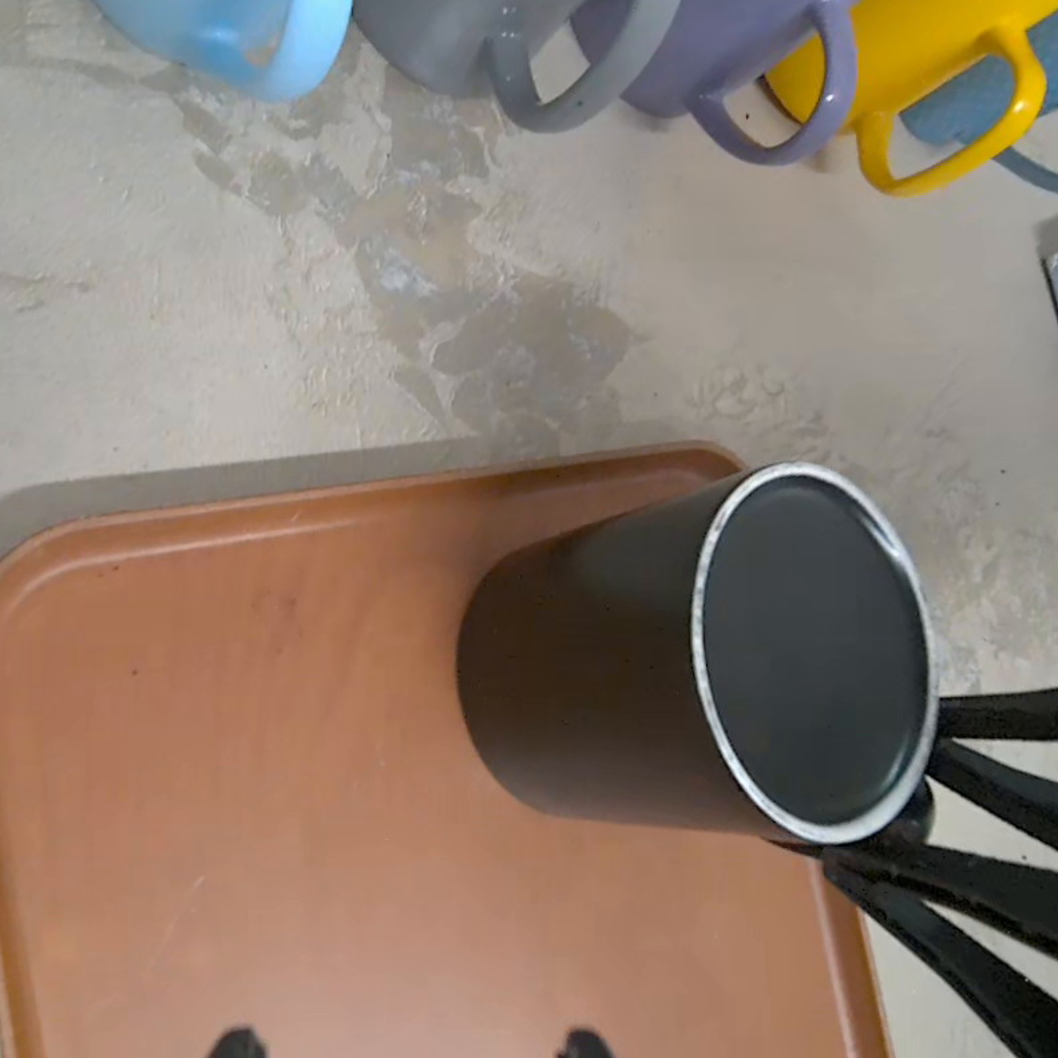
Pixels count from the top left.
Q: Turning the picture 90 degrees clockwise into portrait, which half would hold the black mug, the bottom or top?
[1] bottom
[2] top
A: 1
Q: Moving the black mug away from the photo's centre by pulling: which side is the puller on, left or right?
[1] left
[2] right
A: 2
